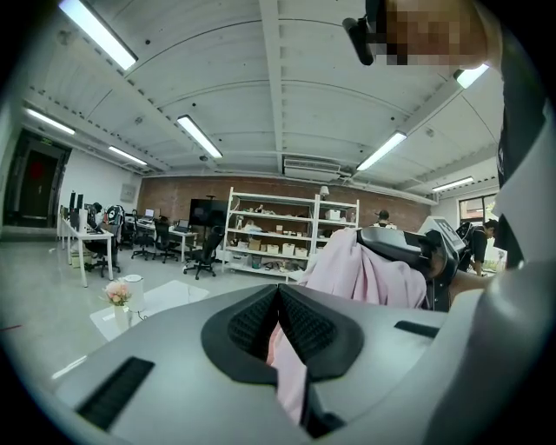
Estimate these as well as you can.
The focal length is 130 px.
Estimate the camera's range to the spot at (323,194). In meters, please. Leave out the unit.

3.12

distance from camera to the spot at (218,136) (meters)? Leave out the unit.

2.48

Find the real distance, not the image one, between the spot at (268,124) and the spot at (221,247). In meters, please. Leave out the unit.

3.37

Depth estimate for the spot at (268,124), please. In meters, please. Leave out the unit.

2.11

